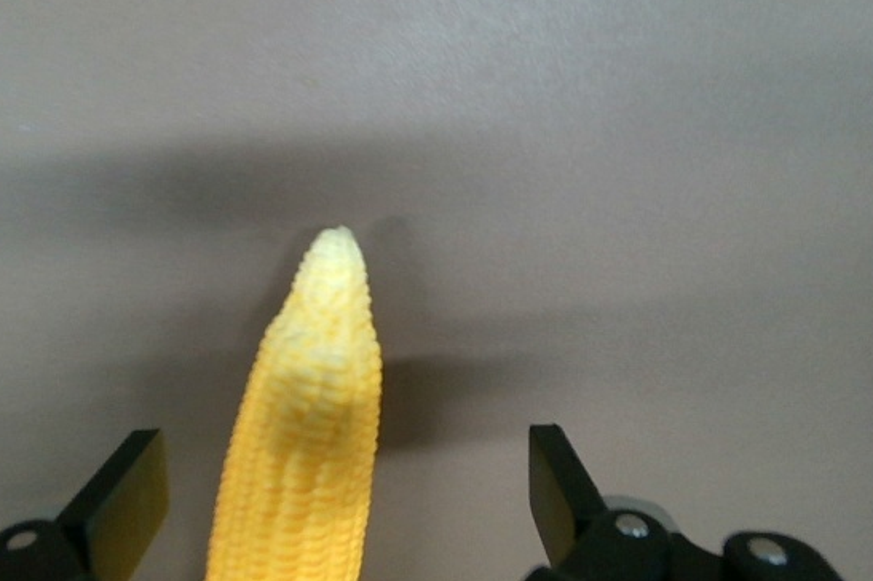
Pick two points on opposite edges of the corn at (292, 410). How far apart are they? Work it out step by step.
Real span ≈ 3.8 cm
Edges: (241, 403), (377, 424)
Apparent span = √((377 − 241)² + (424 − 403)²) = 138 px
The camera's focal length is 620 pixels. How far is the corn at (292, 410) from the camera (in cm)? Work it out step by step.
Distance from the camera = focal length × real span / apparent span = 620 × 3.8 / 138 = 17.1 cm
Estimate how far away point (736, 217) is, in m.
0.201
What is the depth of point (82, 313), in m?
0.202
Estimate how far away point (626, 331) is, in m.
0.207
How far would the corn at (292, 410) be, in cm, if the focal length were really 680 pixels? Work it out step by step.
Distance from the camera = focal length × real span / apparent span = 680 × 3.8 / 138 = 18.7 cm
